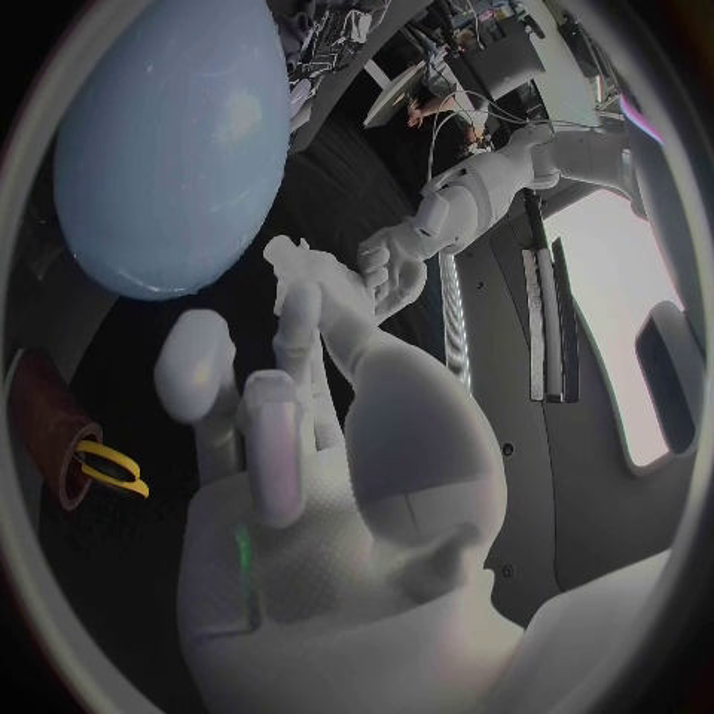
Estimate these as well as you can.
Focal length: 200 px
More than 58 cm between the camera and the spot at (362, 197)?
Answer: yes
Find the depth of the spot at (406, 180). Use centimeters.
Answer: 225.8 cm
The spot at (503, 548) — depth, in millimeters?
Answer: 806 mm
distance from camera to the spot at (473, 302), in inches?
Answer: 72.8 in
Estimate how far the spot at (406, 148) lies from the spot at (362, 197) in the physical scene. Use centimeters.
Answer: 139.8 cm
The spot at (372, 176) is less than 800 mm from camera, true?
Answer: no
